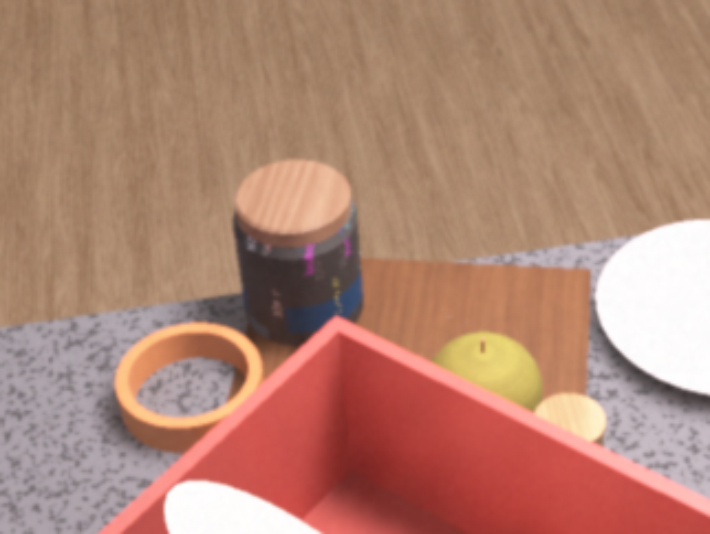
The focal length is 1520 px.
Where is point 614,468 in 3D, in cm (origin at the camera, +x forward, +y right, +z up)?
(75.7, 13.0, -10.2)

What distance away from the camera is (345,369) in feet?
2.827

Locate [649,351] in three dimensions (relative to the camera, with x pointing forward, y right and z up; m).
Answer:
(0.968, 0.189, -0.055)

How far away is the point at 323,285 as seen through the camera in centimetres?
96.9

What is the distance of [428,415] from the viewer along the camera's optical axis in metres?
0.835

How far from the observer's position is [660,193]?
2.220 metres

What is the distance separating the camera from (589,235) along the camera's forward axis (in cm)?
215.9

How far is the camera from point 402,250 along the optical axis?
84.92 inches

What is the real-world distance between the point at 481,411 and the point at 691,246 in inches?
12.07

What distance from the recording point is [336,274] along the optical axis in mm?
970

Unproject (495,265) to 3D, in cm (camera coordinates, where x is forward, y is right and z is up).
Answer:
(105.7, 9.8, 0.1)

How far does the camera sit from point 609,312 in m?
0.992

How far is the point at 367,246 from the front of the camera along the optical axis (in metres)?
2.169
